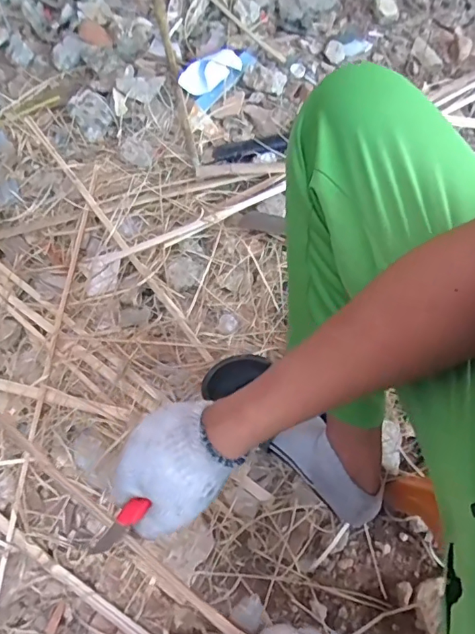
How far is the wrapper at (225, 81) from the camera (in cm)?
102.5
